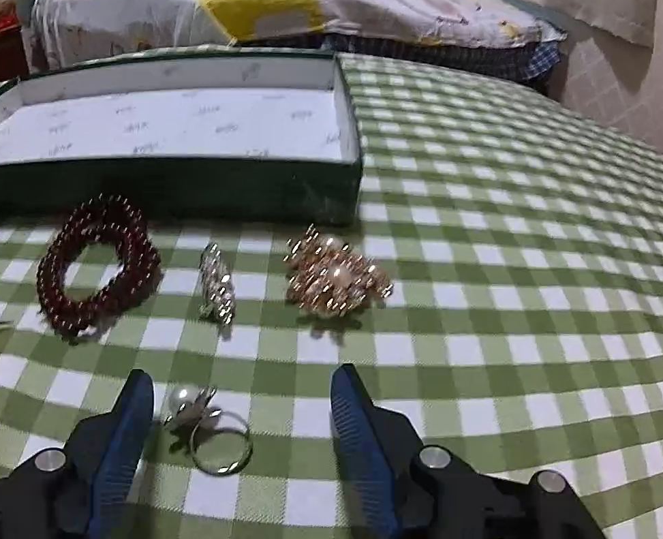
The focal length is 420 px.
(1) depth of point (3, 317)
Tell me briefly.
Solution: I'd say 13.9 centimeters.
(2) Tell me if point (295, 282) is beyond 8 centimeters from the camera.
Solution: Yes
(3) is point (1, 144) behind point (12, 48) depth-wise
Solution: No
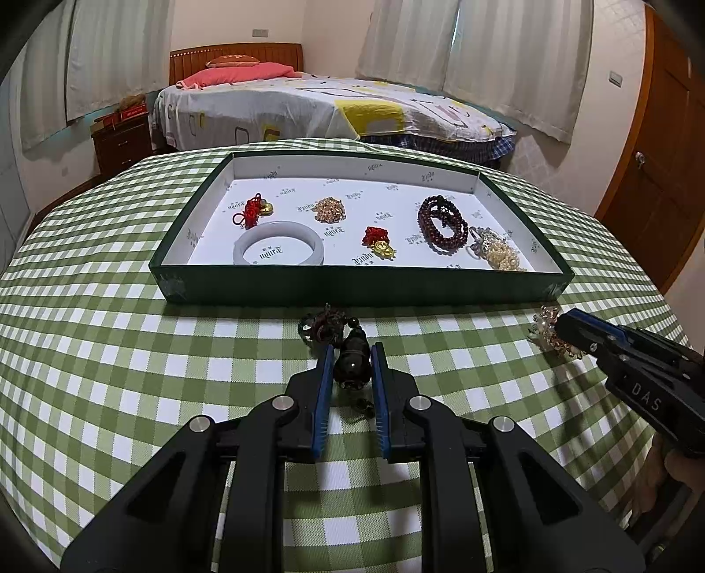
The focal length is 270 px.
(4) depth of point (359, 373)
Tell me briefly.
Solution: I'd say 10.9 centimeters.
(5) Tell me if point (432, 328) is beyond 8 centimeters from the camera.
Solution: Yes
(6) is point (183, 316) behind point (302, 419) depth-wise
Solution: Yes
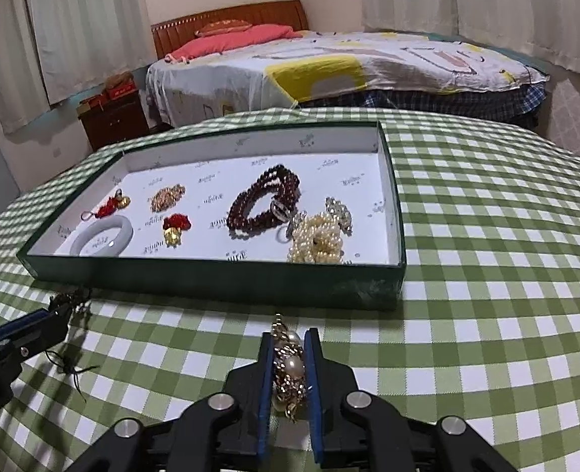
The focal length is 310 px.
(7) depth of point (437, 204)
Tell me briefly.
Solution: I'd say 23.5 centimeters.
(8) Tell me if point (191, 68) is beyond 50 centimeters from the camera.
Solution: Yes
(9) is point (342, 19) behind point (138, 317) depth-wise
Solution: Yes
